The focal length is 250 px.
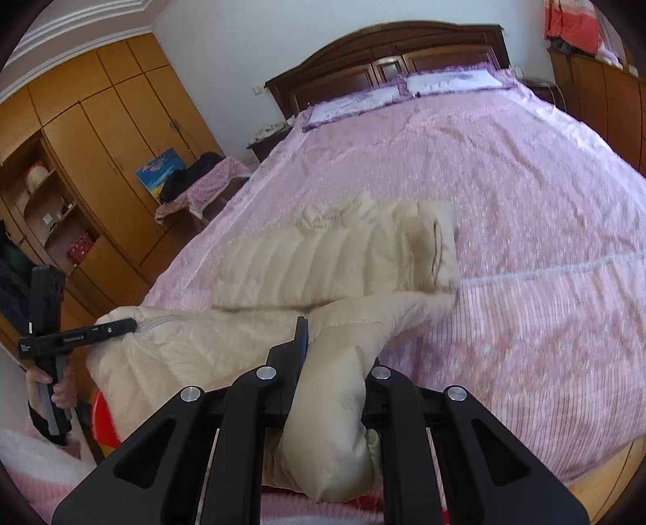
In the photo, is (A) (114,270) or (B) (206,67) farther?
(B) (206,67)

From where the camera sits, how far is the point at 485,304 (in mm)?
259

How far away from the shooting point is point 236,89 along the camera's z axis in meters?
1.77

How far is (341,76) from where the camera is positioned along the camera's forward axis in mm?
1480

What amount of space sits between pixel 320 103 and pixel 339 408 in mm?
1998

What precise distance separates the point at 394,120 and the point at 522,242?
896 millimetres

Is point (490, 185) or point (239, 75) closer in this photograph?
point (490, 185)

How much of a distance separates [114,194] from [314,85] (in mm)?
1739

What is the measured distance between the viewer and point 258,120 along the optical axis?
1.98m

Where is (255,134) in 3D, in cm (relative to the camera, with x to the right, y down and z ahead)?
(-58.5, -118.5, 198.3)

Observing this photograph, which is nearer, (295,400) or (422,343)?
(295,400)

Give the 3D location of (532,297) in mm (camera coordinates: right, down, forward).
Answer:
(264, 40, 225)

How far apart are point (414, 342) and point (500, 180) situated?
39.5 centimetres

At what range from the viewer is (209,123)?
6.809ft

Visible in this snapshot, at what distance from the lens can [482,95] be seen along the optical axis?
0.85 meters

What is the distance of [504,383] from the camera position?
0.18 meters

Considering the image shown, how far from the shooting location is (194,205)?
4.777 feet
